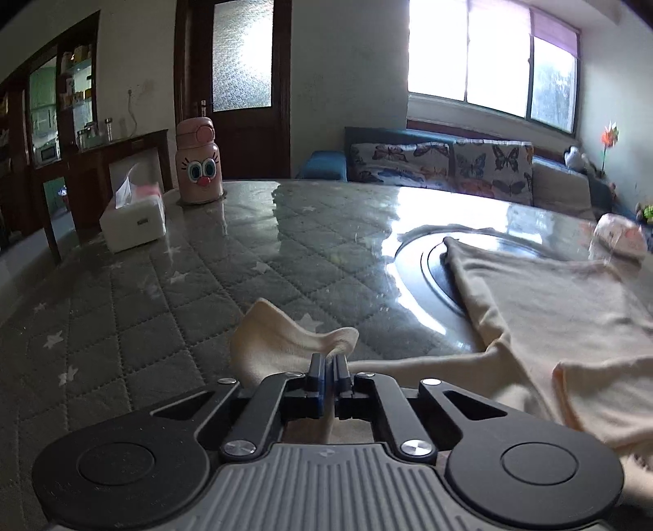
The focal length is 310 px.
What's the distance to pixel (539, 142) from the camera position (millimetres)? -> About 2137 mm
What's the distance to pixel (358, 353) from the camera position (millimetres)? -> About 206 mm
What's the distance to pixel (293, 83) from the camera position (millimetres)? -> About 1637 mm
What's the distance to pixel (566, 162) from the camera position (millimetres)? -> About 1737 mm
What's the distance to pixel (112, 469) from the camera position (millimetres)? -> About 43 mm
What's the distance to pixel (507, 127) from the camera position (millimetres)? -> About 2119 mm
